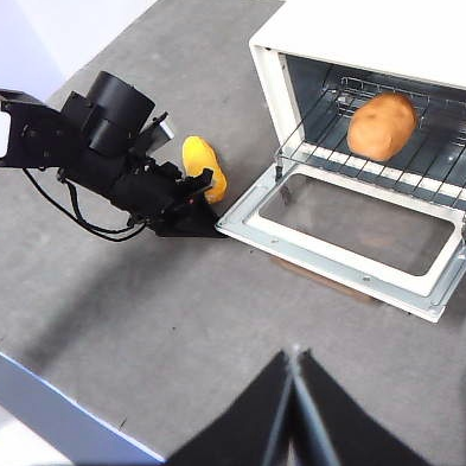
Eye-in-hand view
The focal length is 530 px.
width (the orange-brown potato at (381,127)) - 7 cm
